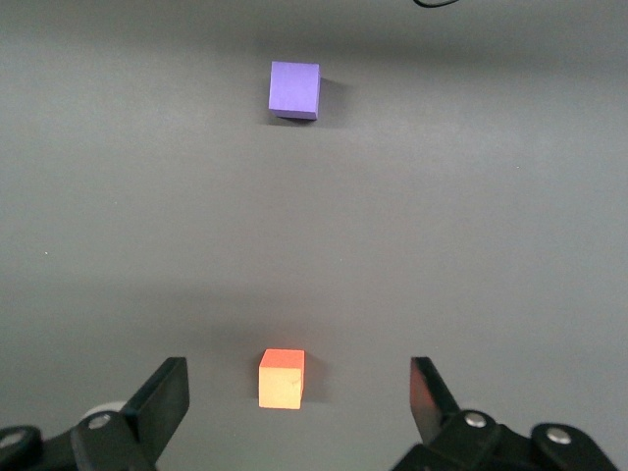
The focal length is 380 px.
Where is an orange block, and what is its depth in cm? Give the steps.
Pixel: (281, 378)
Edges: (280, 408), (282, 349)
Size in the image = √((282 − 280)² + (408 − 349)²) = 59 px
Actual size ≈ 8.3 cm
Distance from the camera = focal length × actual size ÷ size in the image = 380 × 8.3 ÷ 59 = 53.5 cm
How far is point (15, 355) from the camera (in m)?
0.616
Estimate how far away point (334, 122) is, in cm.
55.0
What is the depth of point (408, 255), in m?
0.570
